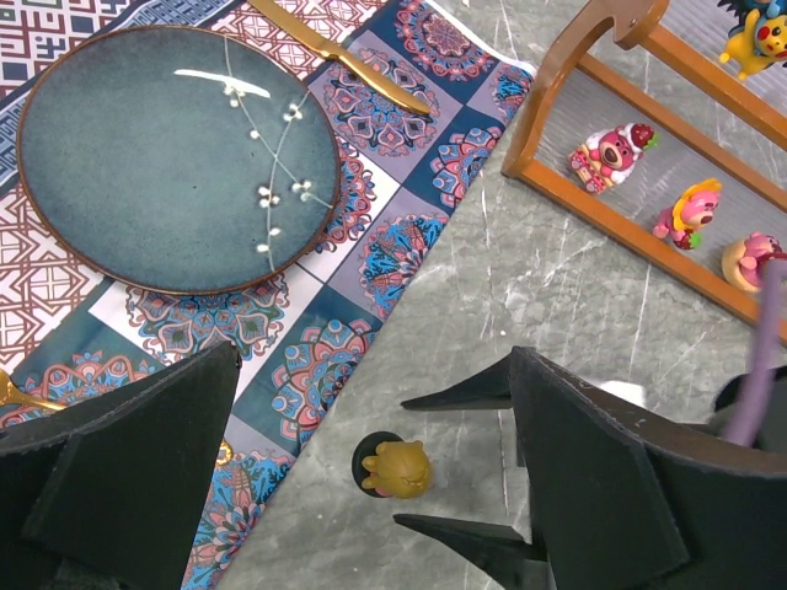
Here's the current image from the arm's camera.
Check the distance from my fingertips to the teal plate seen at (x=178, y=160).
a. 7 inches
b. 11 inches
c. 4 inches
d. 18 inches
b
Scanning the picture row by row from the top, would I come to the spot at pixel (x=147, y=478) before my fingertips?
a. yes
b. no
b
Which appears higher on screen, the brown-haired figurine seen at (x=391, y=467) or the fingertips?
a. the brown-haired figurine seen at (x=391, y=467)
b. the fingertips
b
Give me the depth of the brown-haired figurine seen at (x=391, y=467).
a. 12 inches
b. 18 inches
a
